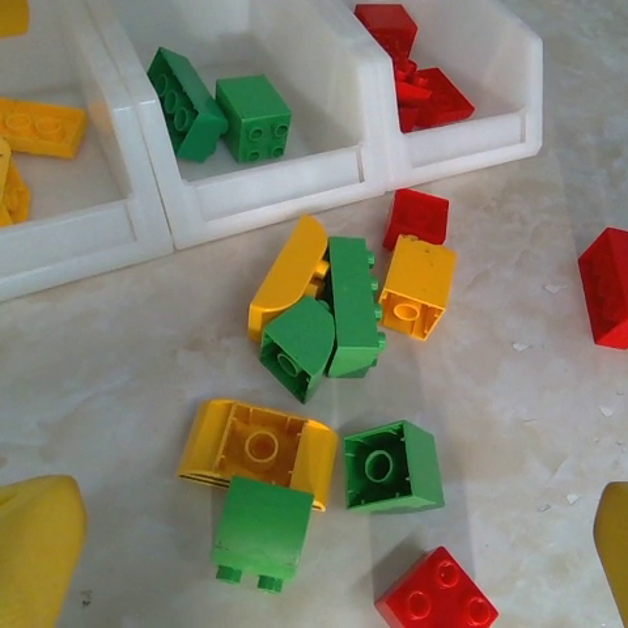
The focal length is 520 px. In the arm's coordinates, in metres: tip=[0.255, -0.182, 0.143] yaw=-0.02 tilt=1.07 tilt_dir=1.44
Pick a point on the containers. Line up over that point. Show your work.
Containers: pixel (149, 208)
Where the gripper would land: (274, 587)
Offset right in the image: about -0.071 m
Offset up in the image: about 0.146 m
Image right, in the arm's axes = (cos(yaw), sin(yaw)) = (cos(-0.02), sin(-0.02)) = (1.000, -0.020)
Image up, in the arm's axes = (-sin(yaw), cos(yaw)) = (0.020, 1.000)
Move = offset right * image right + offset up * image up = -0.071 * (1.000, -0.020) + 0.146 * (0.020, 1.000) = (-0.068, 0.147) m
Goal = tip + move = (0.255, -0.182) + (-0.068, 0.147) = (0.187, -0.035) m
Distance to move = sqrt((-0.068)^2 + 0.147^2) = 0.162 m
Lined up before moving (within 0.02 m)? 0.162 >= 0.02, so no
